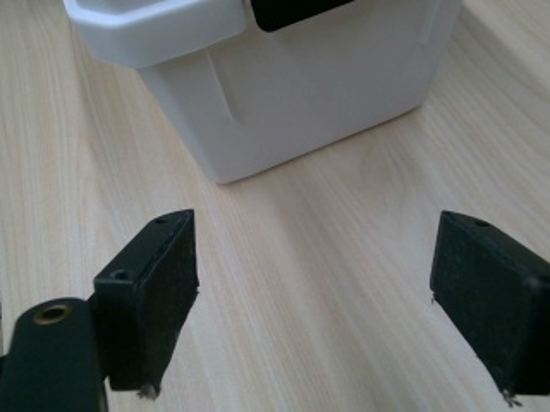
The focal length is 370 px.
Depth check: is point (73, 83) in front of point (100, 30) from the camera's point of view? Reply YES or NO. NO
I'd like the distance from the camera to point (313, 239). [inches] 8.8
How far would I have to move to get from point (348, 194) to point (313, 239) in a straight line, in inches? 1.4
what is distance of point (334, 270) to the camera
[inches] 8.4
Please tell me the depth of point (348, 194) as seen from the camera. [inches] 9.2
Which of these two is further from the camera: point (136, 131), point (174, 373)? point (136, 131)
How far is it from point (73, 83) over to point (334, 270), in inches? 10.2
